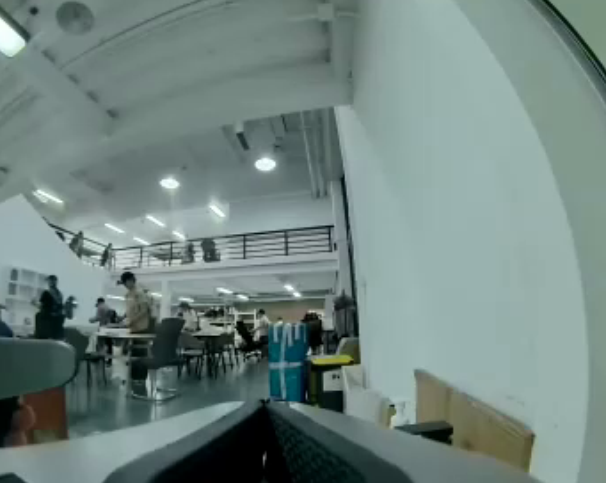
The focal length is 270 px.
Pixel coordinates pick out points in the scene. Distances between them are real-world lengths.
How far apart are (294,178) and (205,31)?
16.871ft

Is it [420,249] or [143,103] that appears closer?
[420,249]

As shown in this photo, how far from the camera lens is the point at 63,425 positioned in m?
1.235

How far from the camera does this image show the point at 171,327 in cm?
299.8

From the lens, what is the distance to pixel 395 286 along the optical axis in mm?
1224

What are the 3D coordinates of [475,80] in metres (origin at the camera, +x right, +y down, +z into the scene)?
(0.310, -0.287, 0.411)

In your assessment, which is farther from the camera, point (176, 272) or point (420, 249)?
point (176, 272)

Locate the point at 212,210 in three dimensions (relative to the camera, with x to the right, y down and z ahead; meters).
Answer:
(-2.222, -0.795, 6.357)

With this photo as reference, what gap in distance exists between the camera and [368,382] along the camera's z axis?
2.134 m

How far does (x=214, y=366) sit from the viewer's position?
429.2 cm

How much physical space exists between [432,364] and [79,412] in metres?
3.231

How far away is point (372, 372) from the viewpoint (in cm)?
193.7

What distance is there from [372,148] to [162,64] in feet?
5.237

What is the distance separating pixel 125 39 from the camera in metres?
1.323

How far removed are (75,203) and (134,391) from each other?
17.785 ft

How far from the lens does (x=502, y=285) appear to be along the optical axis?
40.4cm

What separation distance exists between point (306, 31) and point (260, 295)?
5555mm

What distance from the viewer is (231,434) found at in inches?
2.94

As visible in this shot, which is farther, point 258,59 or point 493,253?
point 258,59

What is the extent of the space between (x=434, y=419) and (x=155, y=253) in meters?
6.667

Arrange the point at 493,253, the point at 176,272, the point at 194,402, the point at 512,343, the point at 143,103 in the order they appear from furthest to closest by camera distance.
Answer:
1. the point at 176,272
2. the point at 194,402
3. the point at 143,103
4. the point at 493,253
5. the point at 512,343

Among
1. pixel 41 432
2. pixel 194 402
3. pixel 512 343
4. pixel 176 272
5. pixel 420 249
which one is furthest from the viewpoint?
pixel 176 272

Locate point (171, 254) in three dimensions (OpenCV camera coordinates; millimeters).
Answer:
(-3178, 291, 5990)
